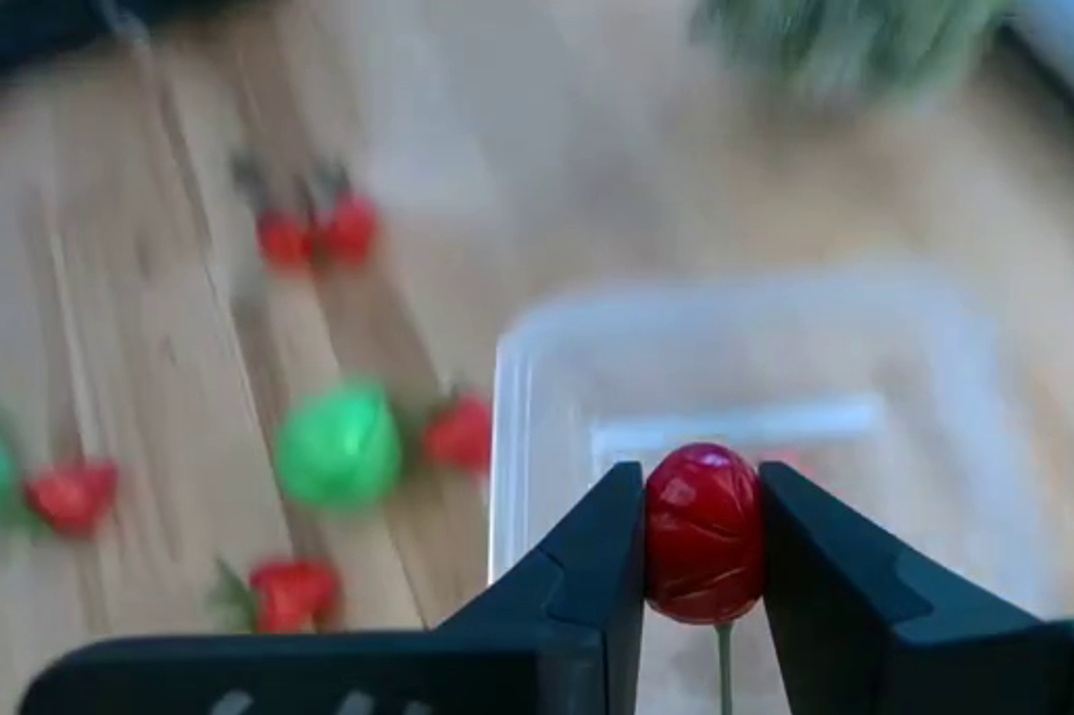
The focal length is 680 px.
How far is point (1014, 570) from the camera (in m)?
0.260
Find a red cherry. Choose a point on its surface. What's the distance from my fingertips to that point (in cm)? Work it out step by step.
Where the fingertips would meet: at (706, 495), depth ≈ 10.9 cm
Red cherry: at (705, 522), depth ≈ 9.6 cm
Forward = object depth - fingertip depth = 9.6 - 10.9 = -1.3 cm
Right of the fingertips ≈ -0.1 cm
Down from the fingertips ≈ 0.2 cm
Distance = sqrt(forward^2 + right^2 + down^2) = sqrt((-1.3)^2 + (-0.1)^2 + 0.2^2) = 1.3 cm
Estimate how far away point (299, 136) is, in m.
0.373
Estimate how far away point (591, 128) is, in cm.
35.3
